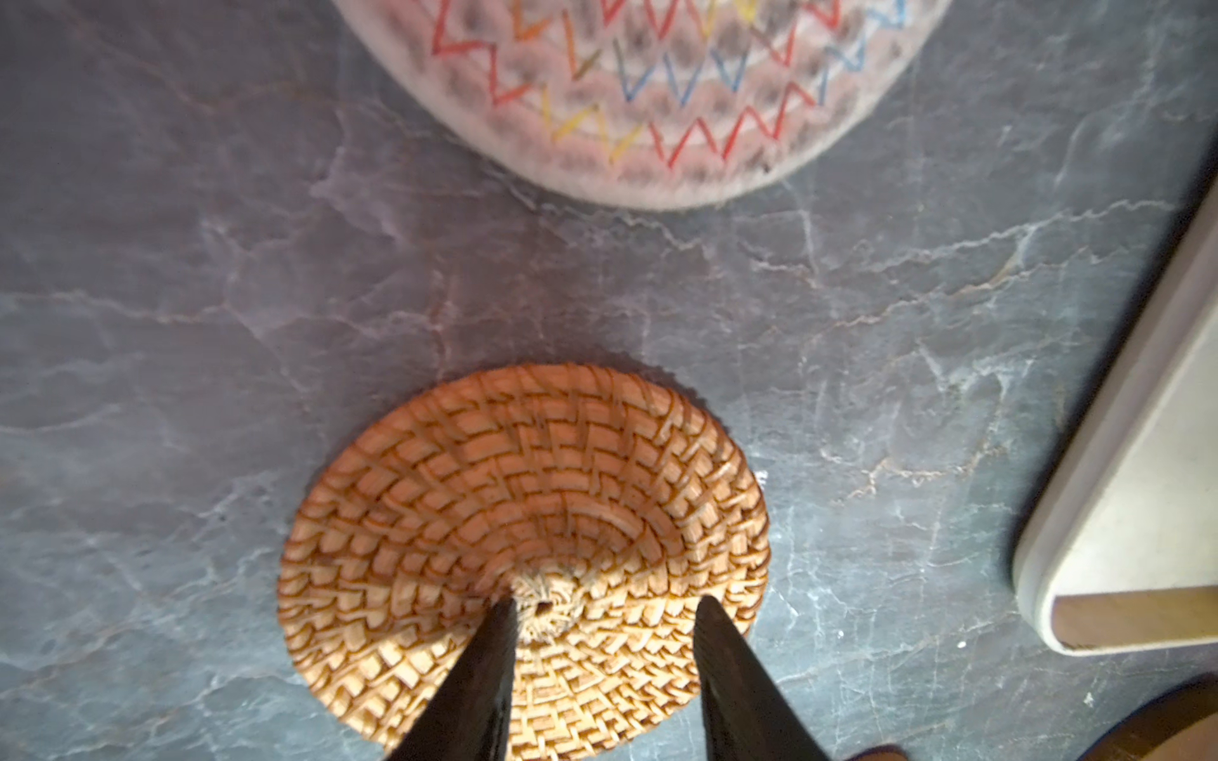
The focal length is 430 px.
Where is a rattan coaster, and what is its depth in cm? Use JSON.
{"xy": [560, 487], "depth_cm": 8.6}
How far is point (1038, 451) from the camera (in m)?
0.119
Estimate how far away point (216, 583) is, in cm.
8.5
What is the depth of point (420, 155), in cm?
6.8
